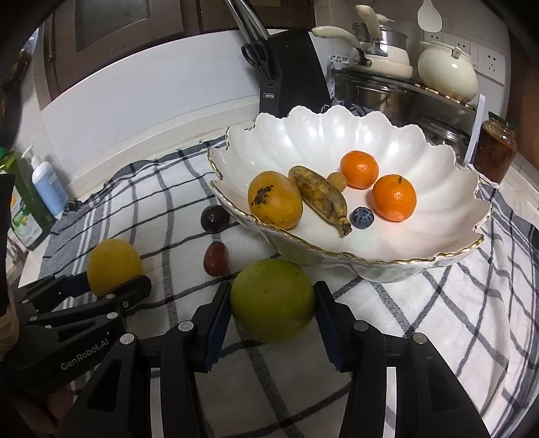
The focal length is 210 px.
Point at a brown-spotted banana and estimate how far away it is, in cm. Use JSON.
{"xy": [319, 193], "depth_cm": 17.8}
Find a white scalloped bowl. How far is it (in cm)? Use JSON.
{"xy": [388, 251], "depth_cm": 15.7}
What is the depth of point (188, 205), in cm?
23.9
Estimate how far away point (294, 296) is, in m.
0.10
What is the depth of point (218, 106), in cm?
41.2
